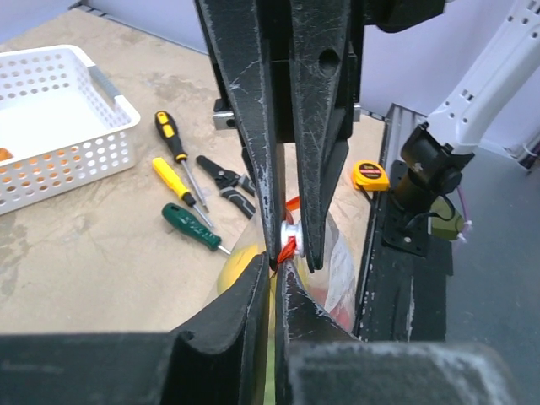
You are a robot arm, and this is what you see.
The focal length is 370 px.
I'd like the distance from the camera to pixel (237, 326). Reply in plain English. 3 inches from the camera.
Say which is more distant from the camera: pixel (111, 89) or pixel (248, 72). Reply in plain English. It's pixel (111, 89).
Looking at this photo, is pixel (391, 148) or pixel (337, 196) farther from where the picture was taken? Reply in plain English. Pixel (391, 148) is the farther one.
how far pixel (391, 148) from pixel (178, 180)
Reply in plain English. About 16 inches apart.
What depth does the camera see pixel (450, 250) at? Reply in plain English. The depth is 21 inches.
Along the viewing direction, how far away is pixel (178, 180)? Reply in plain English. Depth: 20 inches.
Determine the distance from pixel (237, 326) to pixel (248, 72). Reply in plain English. Straight line: 4 inches.
